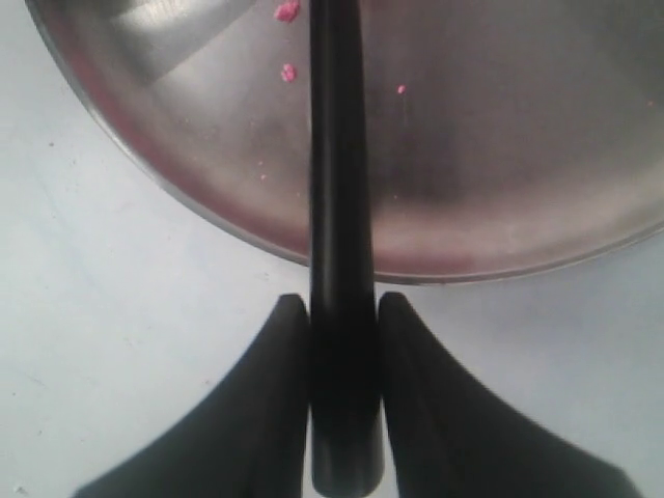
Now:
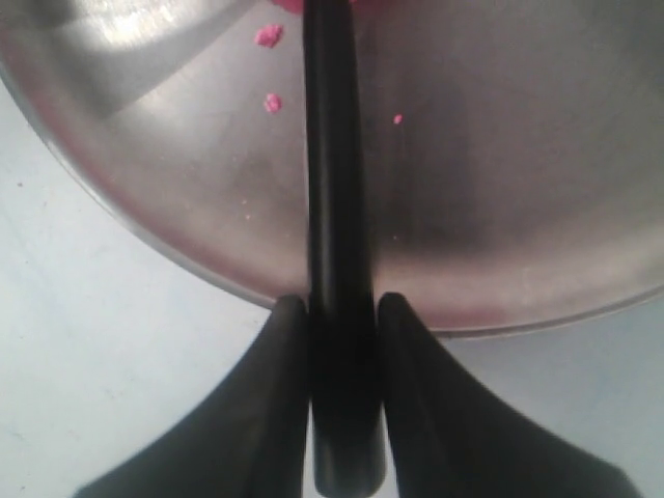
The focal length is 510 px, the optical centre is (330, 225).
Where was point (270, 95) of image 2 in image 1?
[286, 66]
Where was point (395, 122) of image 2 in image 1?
[399, 92]
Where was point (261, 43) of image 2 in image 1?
[281, 17]
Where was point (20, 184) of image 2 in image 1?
[51, 144]
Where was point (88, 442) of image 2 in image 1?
[105, 387]
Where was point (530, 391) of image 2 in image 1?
[513, 341]
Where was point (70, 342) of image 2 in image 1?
[92, 293]
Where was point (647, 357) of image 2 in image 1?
[618, 310]
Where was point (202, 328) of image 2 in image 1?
[217, 280]
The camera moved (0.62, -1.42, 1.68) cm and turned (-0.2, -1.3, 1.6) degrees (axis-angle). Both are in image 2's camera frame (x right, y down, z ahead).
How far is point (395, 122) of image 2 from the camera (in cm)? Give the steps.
Match in image 1: (399, 92)
Lens distortion: small
Without the rotation = (399, 92) rotated by (0.2, 1.3, -1.6) degrees = (407, 88)
Disparity in y = 88 - 122 = -34 px
Pixels from centre = 88 - 225 = -137 px
Depth = (focal length * move down - pixels from centre * move ahead) / disparity = (510 * (-1.42) - (-137) * 1.68) / (-34) = (-724.2 - (-230.16)) / (-34) = -494.04 / (-34) = 14.5 cm
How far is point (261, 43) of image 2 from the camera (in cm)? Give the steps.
Match in image 1: (281, 17)
Lens distortion: small
Without the rotation = (281, 17) rotated by (0.2, 1.3, -1.6) degrees = (287, 17)
Disparity in x = 287 - 261 = 26 px
Pixels from centre = 287 - 330 = -43 px
Depth = (focal length * move right - pixels from centre * move ahead) / disparity = (510 * 0.62 - (-43) * 1.68) / 26 = (316.2 - (-72.24)) / 26 = 388.44 / 26 = 14.9 cm
